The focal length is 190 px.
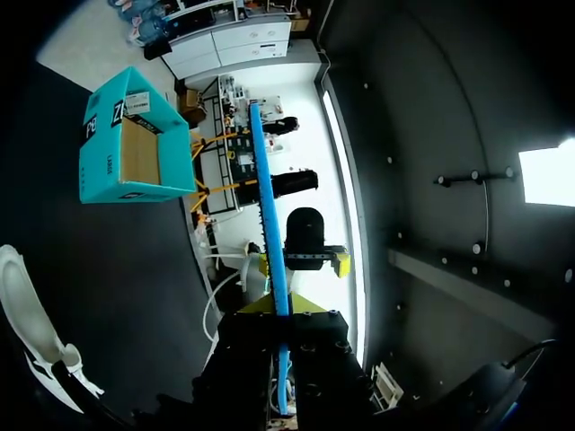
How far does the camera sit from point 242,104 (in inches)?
114.25

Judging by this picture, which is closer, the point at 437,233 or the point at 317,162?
the point at 437,233

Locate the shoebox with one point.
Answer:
(127,153)

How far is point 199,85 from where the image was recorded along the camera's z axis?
2.468 meters

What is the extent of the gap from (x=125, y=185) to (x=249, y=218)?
2.936 metres

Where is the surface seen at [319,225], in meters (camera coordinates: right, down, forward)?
(0.060, 0.010, 0.334)

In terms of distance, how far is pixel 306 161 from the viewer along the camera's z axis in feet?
10.522

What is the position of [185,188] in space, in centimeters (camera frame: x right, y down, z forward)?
(-36.3, -11.7, 61.4)

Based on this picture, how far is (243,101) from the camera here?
2.906 metres

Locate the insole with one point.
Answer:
(269,224)

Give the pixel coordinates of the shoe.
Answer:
(27,323)

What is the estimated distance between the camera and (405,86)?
1.807 meters

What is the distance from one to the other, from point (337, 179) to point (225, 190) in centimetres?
198.3

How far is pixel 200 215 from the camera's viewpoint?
7.091 ft

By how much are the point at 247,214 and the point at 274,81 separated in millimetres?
2581

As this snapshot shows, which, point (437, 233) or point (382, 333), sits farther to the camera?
point (382, 333)

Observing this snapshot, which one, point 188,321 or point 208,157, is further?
point 208,157

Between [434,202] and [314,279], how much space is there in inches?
95.79

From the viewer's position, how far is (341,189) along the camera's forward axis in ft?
10.703

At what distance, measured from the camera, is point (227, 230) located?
317.1 cm
